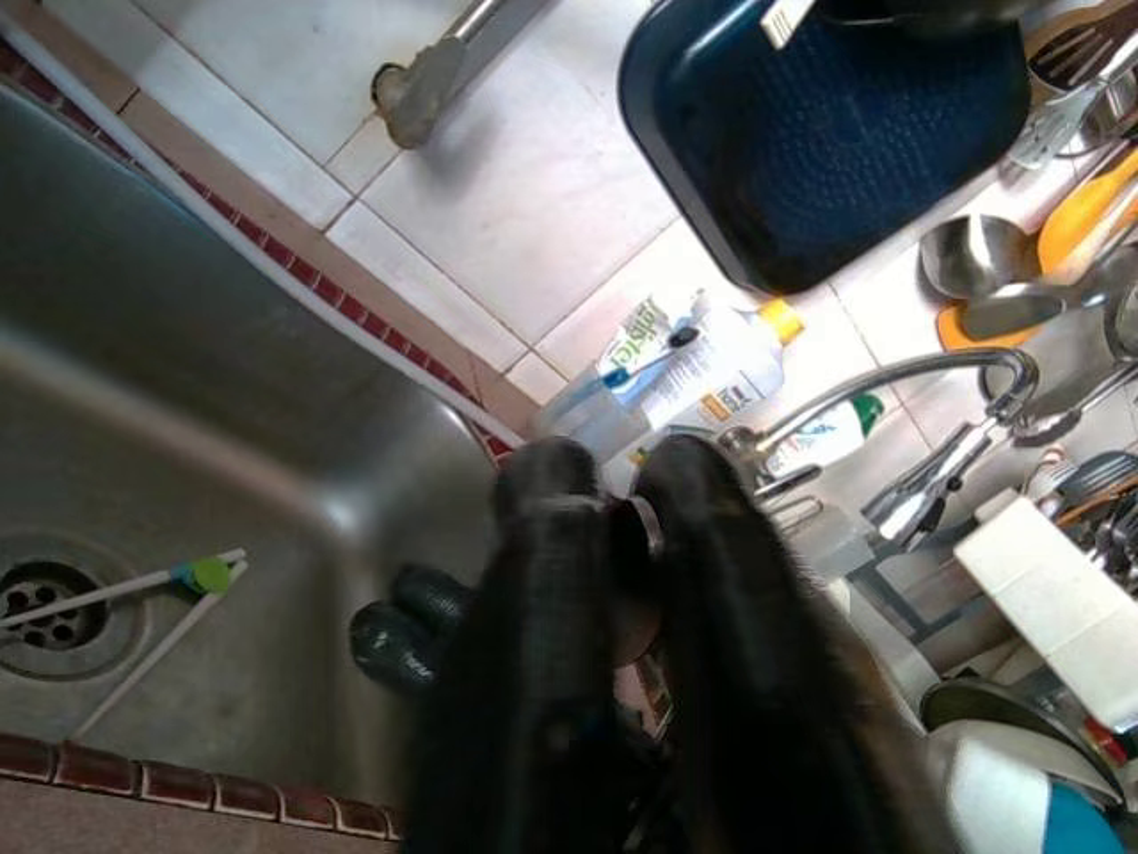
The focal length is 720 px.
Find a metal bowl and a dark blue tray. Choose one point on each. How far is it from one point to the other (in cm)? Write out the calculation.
Metal bowl: at (978, 253), depth ~ 61.8 cm
Dark blue tray: at (795, 155), depth ~ 51.7 cm
Gap across the image ~ 19.6 cm
Depth gap = 61.8 - 51.7 = 10.1 cm
Straight-line distance = sqrt(gap across the image**2 + depth gap**2) = sqrt(19.6**2 + 10.1**2) = 22.0 cm
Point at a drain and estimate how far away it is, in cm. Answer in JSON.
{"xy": [32, 586], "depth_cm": 35.1}
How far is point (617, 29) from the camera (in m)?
0.480
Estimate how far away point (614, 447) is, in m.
0.577
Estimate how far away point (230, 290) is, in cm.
41.7
